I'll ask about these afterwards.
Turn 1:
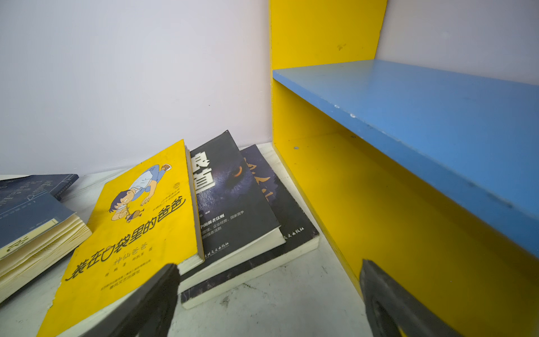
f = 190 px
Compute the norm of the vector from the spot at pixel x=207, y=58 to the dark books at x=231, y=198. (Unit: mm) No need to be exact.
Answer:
259
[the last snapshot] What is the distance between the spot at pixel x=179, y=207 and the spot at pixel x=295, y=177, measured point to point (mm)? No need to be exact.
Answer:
173
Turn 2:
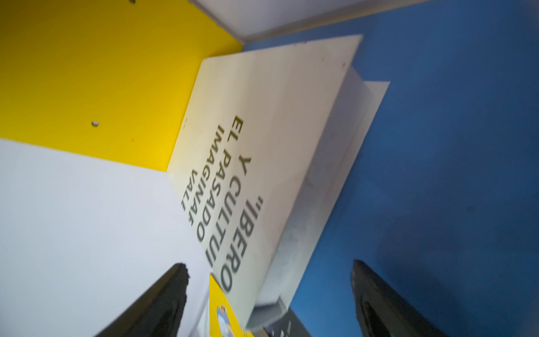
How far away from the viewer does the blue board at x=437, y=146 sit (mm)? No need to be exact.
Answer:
94
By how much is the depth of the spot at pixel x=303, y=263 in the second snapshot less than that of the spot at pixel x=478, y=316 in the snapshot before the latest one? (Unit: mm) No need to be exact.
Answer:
29
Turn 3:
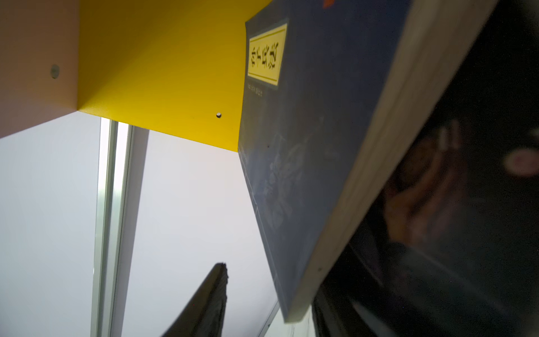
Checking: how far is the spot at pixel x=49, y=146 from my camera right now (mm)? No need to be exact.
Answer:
246
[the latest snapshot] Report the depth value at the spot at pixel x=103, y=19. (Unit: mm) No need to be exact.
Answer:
162
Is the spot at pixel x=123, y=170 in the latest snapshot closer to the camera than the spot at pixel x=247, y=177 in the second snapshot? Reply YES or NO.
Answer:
NO
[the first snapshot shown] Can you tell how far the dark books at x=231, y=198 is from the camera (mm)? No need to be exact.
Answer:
220
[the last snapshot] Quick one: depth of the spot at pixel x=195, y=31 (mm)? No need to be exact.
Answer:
184
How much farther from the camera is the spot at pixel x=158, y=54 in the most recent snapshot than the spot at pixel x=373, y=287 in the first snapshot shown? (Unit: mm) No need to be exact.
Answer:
102
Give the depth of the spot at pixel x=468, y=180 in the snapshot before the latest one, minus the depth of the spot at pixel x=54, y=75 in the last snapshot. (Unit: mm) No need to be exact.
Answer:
-62
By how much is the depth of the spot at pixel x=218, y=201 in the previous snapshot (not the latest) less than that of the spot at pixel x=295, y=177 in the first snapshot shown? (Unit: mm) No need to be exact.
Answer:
154
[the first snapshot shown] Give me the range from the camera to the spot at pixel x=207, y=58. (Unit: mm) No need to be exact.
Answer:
345
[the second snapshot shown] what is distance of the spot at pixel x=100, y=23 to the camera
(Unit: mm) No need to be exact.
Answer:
189
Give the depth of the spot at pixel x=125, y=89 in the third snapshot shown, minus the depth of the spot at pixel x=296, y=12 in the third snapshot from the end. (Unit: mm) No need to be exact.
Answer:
-97
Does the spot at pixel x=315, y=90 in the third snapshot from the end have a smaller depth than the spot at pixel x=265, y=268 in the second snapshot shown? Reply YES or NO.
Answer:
NO
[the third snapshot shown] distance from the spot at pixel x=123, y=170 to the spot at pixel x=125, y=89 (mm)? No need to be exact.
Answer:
119
